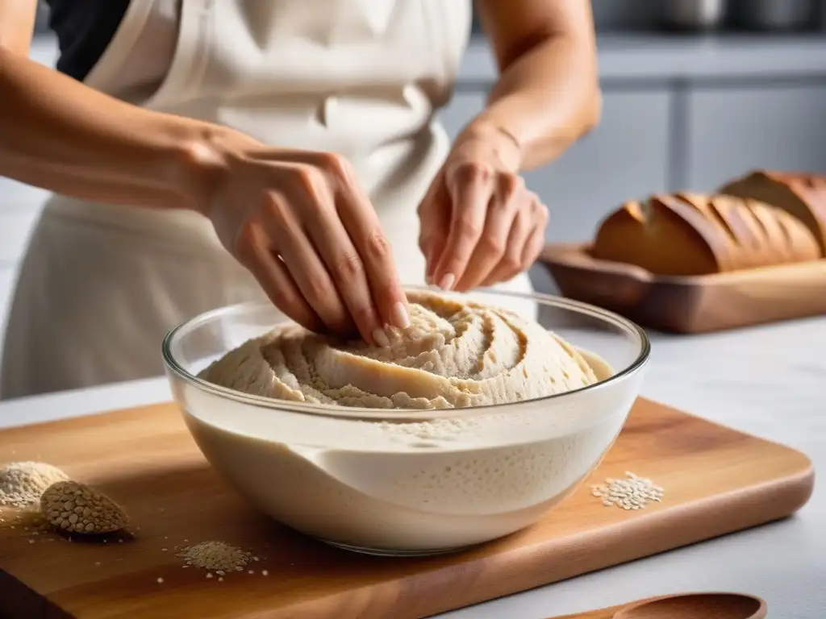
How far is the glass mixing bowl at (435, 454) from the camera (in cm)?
67.9
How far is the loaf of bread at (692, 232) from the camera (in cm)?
153.3
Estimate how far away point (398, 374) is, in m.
0.765
